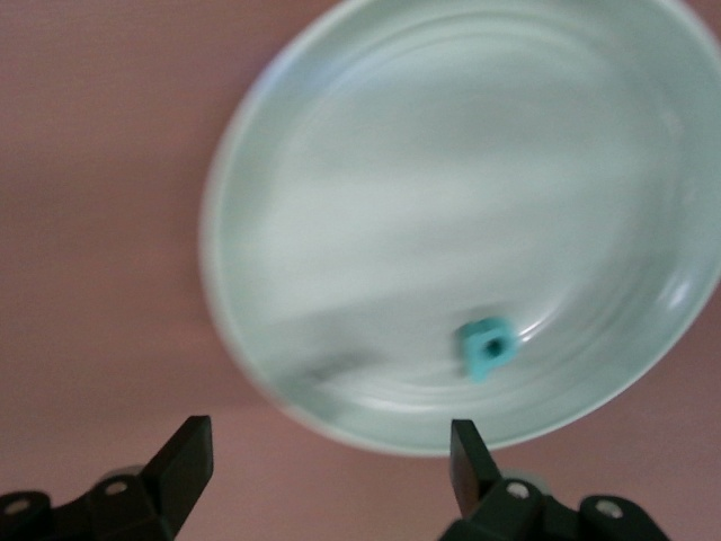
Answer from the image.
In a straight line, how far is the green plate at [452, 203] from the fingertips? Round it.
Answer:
Roughly 4 inches
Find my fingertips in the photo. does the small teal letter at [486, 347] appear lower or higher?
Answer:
Higher
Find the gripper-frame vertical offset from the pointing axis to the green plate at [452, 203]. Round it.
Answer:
Up by 3 inches
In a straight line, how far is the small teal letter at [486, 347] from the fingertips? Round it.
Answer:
Roughly 3 inches
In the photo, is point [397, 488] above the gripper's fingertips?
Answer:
No
